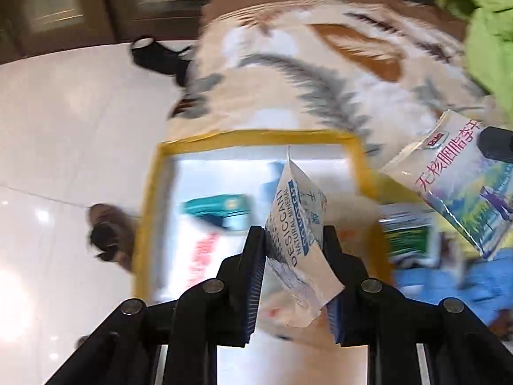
After a horizontal flip of the picture, would the white desiccant sachet at pixel (298, 228) sit further to the left or right than the teal packet at pixel (216, 207)? Left.
If the teal packet at pixel (216, 207) were pushed toward the left edge of the photo, would it get horizontally farther from the white desiccant sachet at pixel (298, 228)? Yes.
